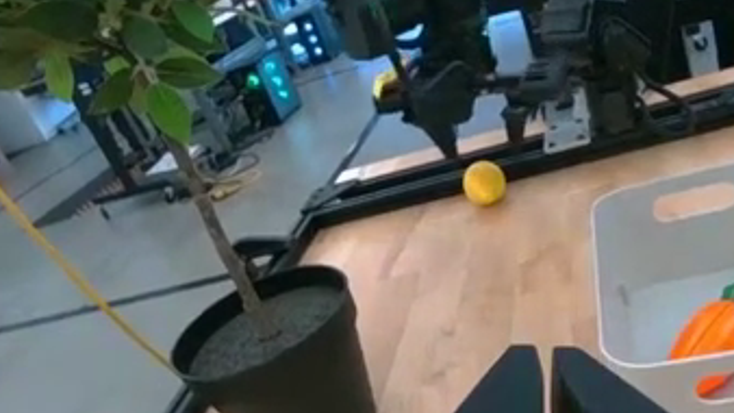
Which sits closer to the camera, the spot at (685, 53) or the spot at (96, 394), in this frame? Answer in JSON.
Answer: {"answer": "spot at (685, 53)"}
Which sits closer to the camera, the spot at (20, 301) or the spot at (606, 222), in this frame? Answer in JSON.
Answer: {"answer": "spot at (606, 222)"}
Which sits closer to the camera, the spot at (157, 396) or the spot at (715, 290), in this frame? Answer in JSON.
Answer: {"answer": "spot at (715, 290)"}
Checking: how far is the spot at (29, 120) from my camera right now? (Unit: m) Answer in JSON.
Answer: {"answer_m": 5.96}
